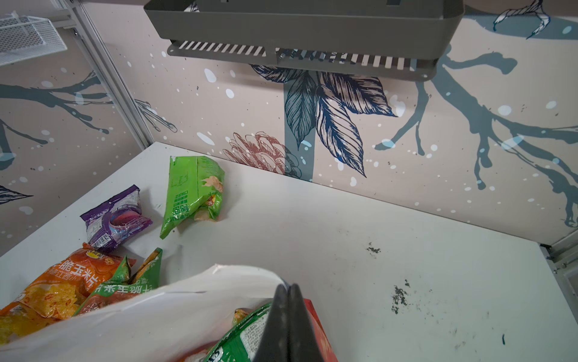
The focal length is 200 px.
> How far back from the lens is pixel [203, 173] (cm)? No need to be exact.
About 50 centimeters.
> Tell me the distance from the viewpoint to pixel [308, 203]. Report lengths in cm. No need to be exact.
It's roughly 53 centimeters from the lens.
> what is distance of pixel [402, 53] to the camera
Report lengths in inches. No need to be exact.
Roughly 9 inches.
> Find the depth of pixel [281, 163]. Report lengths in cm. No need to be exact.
61 centimeters or so.
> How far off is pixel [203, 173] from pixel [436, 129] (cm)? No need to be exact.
About 52 centimeters.
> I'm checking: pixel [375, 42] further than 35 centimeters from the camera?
No.
